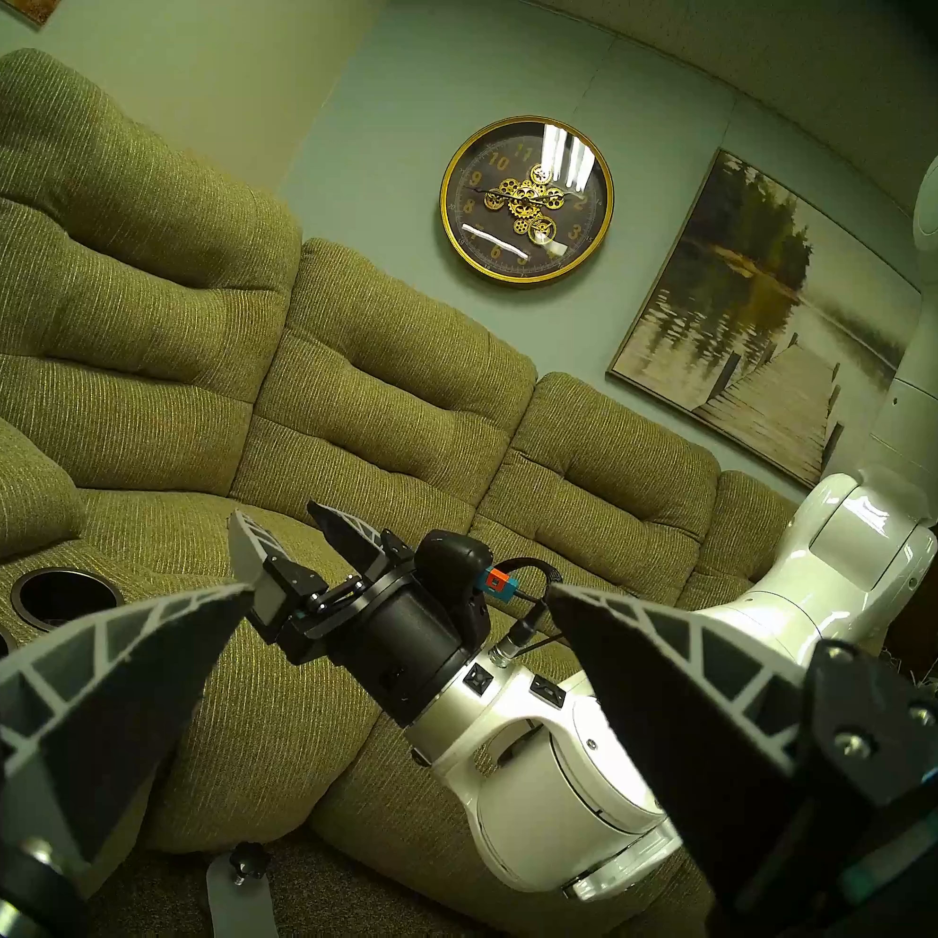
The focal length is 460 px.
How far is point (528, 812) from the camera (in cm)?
22.1
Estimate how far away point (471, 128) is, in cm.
154.2
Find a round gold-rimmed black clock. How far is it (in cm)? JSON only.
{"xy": [528, 193], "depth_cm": 150.5}
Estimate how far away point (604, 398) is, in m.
1.274
